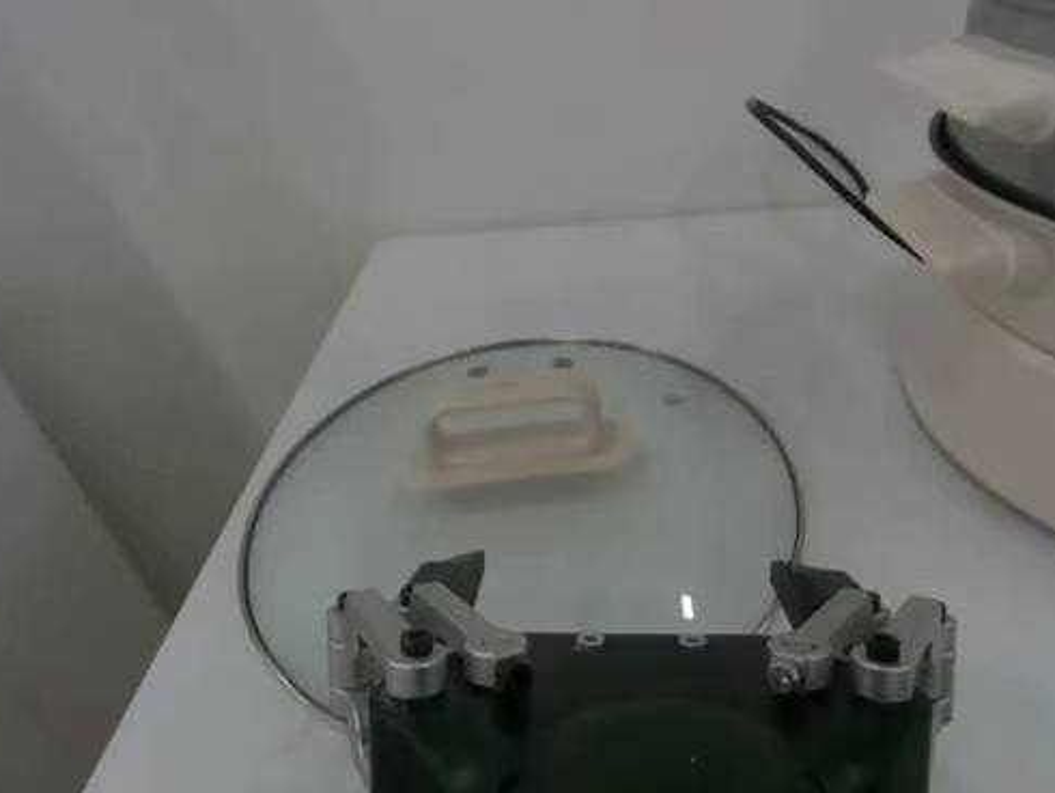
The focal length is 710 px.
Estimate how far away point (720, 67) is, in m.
0.564
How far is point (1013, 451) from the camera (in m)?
0.333
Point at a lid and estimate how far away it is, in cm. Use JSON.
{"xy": [575, 457], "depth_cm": 34.9}
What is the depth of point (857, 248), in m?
0.566
